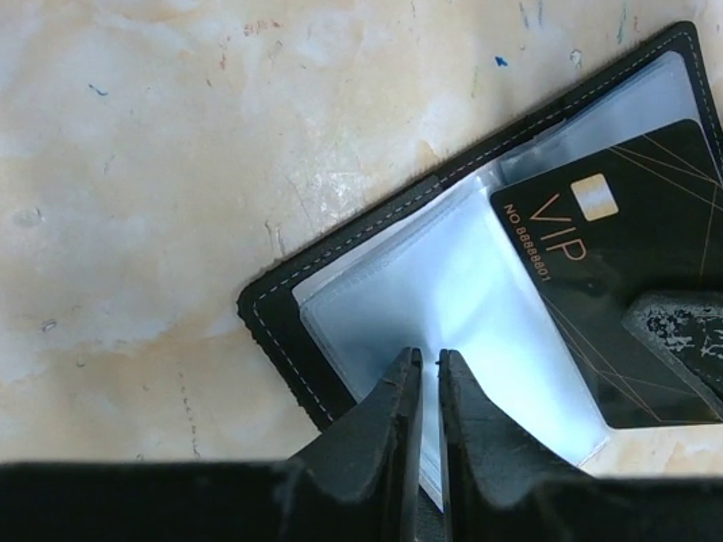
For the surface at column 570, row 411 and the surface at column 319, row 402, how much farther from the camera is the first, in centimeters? 3.2 cm.
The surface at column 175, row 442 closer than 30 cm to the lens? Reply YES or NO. YES.
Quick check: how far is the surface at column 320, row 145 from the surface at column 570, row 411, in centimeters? 11.3 cm.
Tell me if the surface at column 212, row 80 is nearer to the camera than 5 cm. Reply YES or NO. NO.
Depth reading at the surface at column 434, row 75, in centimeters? 14.6 cm.
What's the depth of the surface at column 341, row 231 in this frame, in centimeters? 14.2 cm.
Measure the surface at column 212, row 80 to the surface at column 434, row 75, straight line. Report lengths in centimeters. 5.3 cm.
